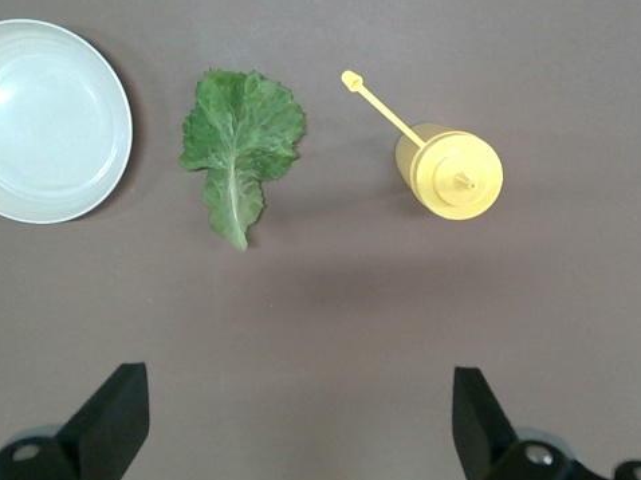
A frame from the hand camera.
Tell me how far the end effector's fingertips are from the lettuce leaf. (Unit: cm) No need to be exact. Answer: 38
